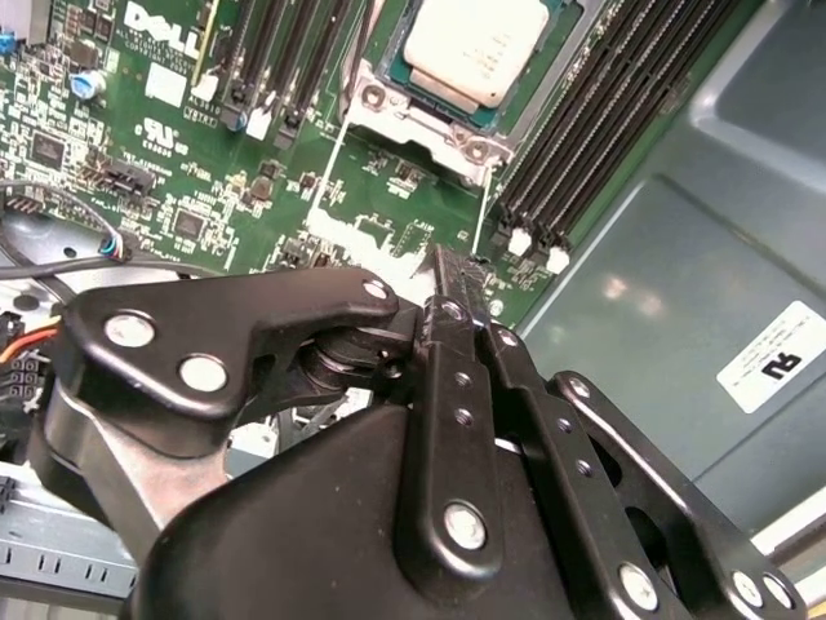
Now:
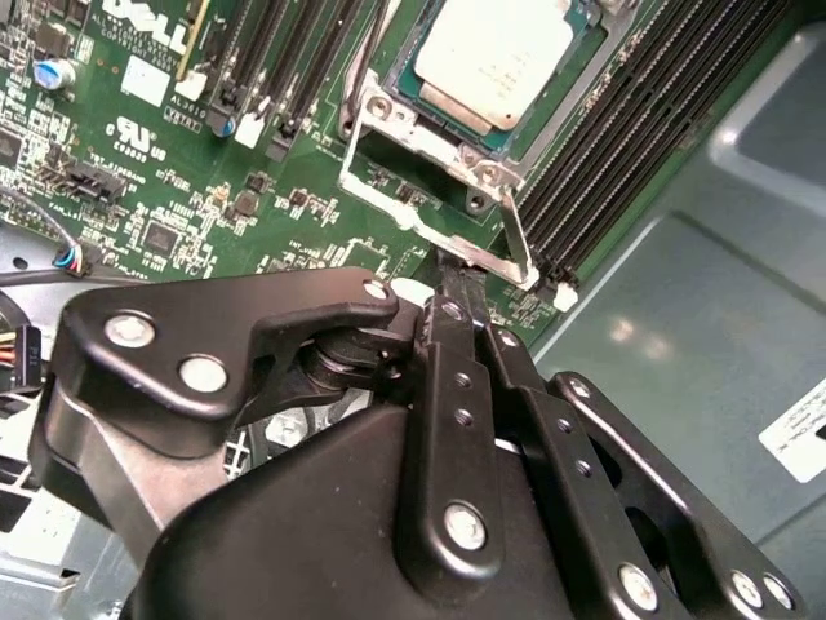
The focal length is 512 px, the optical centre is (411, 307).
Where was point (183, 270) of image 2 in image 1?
[210, 251]
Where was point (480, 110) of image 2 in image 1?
[467, 90]
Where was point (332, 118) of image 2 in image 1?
[332, 106]
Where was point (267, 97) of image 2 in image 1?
[273, 92]
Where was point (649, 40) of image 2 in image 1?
[623, 14]
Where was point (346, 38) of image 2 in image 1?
[340, 32]
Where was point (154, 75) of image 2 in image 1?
[172, 79]
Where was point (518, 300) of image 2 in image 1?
[516, 265]
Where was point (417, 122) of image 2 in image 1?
[410, 104]
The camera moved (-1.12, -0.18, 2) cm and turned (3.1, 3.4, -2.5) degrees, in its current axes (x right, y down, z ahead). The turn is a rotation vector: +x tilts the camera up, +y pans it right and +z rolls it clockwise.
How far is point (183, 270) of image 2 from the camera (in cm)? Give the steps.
Same point in image 1: (210, 251)
Lens distortion: small
Without the rotation = (210, 251) rotated by (-3.1, -3.4, 2.5) degrees = (177, 268)
Shift in x = 177 - 183 = -6 px, too small to triangulate
Depth by eye ≈ 20.6 cm
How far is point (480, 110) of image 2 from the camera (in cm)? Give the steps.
Same point in image 1: (467, 90)
Lens distortion: small
Without the rotation = (467, 90) rotated by (-3.1, -3.4, 2.5) degrees = (444, 125)
Shift in x = 444 - 480 = -36 px
Pixels from centre = 444 - 411 = 33 px
Depth = (focal length × move right - pixels from centre × move ahead) / shift = (512 × (-1.12) - 33 × 2) / (-36) = (-573.44 - 66) / (-36) = -639.44 / (-36) = 17.8 cm
